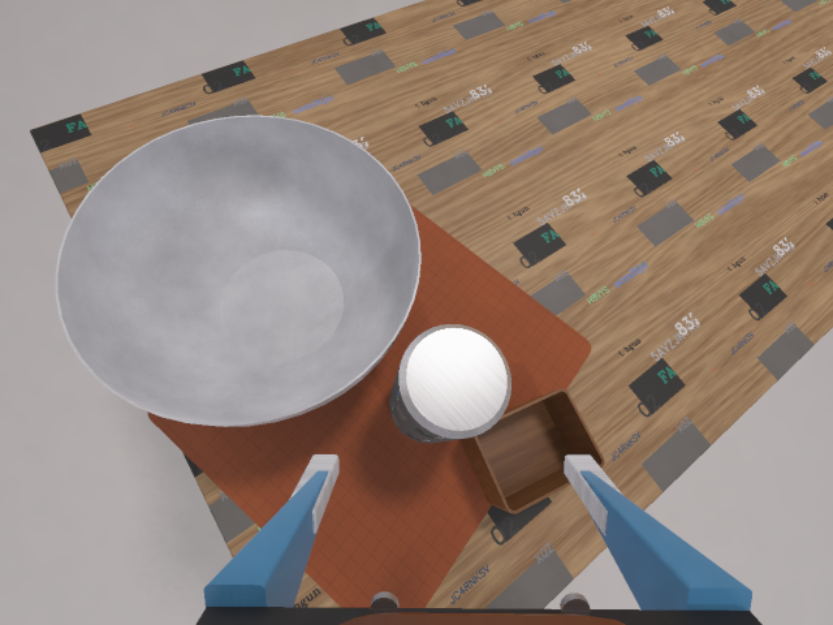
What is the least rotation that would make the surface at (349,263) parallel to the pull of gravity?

52°.

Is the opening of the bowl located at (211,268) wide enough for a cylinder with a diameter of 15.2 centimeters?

Yep.

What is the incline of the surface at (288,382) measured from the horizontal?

43°.

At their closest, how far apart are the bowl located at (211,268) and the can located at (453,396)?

1.0 centimeters.

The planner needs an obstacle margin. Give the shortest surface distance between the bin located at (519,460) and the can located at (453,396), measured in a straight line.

0.4 centimeters.

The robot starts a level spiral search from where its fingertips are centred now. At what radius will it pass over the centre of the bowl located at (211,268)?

16.9 centimeters.

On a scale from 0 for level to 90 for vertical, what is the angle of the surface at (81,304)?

84°.

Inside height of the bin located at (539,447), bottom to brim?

4.5 centimeters.

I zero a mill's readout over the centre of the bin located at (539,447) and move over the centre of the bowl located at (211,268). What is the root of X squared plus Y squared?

23.9 centimeters.

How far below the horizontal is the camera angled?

69°.

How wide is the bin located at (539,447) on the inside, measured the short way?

5.8 centimeters.

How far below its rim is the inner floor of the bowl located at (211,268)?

9.9 centimeters.

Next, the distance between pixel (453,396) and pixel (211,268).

24.6 centimeters.

